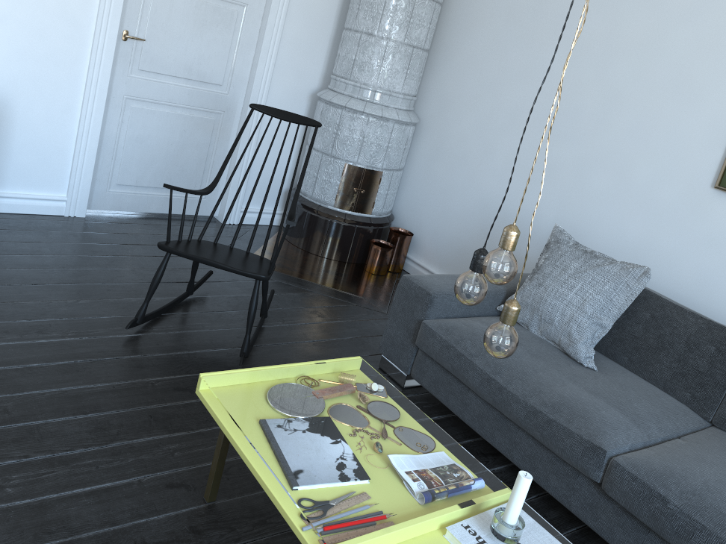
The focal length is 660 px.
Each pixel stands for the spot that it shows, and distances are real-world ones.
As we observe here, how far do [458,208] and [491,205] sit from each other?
28 cm

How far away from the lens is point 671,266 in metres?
3.24

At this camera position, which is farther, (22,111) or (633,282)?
(22,111)

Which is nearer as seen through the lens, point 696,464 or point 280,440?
point 696,464

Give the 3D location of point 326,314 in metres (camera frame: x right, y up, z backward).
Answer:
(-0.20, -0.23, -3.61)

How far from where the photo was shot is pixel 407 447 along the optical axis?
11.8 m

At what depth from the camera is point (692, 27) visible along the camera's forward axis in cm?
311

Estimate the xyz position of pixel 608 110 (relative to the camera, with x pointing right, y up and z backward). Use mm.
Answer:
(1318, 868, -3467)

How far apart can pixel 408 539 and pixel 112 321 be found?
915cm

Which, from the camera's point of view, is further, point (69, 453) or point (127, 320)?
point (127, 320)

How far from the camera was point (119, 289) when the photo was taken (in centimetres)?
322

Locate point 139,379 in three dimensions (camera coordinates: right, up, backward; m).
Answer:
(-0.86, -0.41, -2.57)

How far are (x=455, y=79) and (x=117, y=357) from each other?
111 inches

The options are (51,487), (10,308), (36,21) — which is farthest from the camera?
(36,21)

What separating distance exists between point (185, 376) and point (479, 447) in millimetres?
1223

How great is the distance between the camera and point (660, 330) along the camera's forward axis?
2.87 metres

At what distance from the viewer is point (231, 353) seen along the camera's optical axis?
294 cm

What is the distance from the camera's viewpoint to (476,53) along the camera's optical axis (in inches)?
164

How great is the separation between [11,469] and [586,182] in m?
2.96

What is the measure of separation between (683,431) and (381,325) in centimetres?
158

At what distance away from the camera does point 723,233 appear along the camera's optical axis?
120 inches

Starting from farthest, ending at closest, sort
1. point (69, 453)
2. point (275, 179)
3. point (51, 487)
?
point (275, 179) → point (69, 453) → point (51, 487)

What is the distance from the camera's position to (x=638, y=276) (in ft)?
9.47
